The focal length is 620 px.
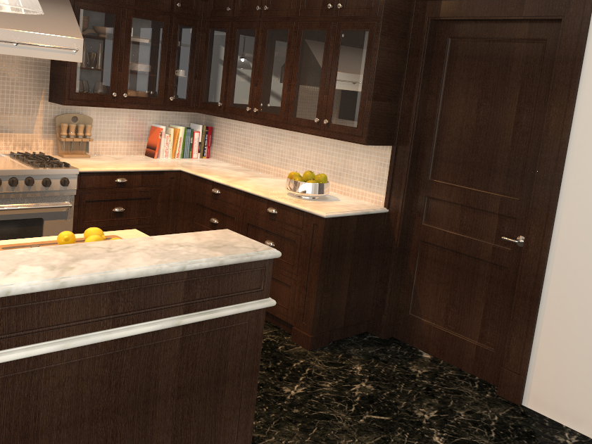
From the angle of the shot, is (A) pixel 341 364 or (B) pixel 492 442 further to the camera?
(A) pixel 341 364

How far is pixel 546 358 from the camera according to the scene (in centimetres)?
359

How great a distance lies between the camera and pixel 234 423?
233 cm

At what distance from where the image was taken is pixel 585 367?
135 inches

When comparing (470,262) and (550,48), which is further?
(470,262)

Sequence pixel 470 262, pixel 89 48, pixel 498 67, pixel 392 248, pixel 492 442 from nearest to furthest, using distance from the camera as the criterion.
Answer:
pixel 492 442 < pixel 498 67 < pixel 470 262 < pixel 392 248 < pixel 89 48

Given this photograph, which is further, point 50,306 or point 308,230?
point 308,230

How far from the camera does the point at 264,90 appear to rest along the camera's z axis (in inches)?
186

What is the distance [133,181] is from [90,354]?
3.13 m

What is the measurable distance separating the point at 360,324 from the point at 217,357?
2373mm

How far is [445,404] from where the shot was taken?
3.61 m

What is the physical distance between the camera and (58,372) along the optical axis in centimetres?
179

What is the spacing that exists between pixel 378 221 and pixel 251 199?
91cm

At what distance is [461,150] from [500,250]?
668 millimetres

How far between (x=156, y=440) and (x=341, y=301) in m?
2.26

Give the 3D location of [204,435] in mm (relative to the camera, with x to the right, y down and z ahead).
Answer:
(-325, 751, 2247)

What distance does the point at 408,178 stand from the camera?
4.18m

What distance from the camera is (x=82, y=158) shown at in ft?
16.2

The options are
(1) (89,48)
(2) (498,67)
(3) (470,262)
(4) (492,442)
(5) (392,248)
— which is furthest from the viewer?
(1) (89,48)

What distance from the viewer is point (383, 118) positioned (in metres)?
4.08

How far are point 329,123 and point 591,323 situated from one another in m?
1.99

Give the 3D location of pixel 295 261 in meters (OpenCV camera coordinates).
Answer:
(-0.01, 0.26, 4.15)

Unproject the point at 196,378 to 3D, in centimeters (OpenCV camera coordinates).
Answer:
(-34, 53, 216)
